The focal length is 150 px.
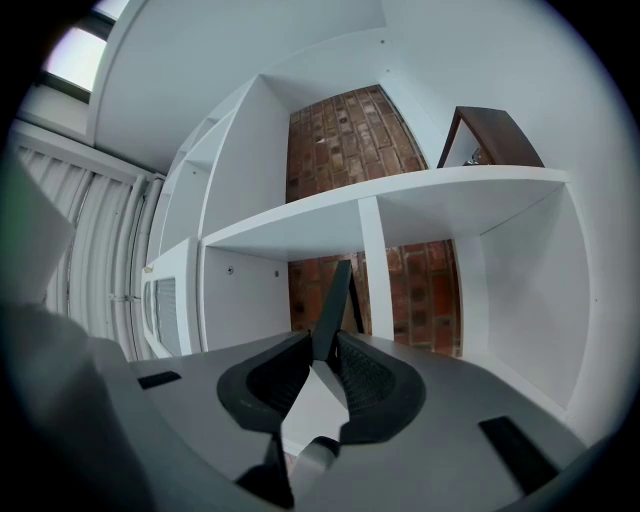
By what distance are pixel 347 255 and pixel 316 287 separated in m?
0.132

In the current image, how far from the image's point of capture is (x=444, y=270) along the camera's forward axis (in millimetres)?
321

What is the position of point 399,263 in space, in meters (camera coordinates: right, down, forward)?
(0.197, 0.023, 0.366)

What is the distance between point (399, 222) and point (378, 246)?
87 millimetres

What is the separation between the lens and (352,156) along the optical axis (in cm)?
46.6

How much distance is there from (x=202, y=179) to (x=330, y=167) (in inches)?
19.74

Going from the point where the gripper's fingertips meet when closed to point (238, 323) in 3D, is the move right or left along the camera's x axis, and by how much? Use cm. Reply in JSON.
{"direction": "left", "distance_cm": 14.1}

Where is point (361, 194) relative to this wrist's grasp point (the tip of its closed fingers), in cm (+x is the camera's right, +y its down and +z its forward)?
(3.8, -10.2, 0.9)

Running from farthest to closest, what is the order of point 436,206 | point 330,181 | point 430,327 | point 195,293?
point 330,181, point 430,327, point 195,293, point 436,206

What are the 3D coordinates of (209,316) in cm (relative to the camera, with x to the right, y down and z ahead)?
(-17.0, 9.3, 18.6)

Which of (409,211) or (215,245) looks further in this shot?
(215,245)

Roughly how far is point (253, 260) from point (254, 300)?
8.0 cm

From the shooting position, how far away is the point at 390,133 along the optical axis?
0.423 m

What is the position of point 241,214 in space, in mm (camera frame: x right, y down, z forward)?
(-172, -85, 290)

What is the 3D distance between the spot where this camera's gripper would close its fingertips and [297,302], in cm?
37.5

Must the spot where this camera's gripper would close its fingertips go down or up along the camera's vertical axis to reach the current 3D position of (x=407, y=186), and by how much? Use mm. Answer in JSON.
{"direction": "up", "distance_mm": 106}

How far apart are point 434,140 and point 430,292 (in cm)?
40.0

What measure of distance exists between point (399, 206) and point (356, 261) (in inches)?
11.46

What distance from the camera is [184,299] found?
0.577 ft

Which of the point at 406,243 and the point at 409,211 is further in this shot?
the point at 406,243

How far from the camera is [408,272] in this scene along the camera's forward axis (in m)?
0.355

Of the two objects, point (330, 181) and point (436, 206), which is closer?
point (436, 206)

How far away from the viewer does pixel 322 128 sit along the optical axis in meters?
0.537

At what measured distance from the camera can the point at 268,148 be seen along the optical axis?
394mm

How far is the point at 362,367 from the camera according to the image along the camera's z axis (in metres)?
0.073

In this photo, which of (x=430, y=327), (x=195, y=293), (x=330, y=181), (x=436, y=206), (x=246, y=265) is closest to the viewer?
(x=436, y=206)

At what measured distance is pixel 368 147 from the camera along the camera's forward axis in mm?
448
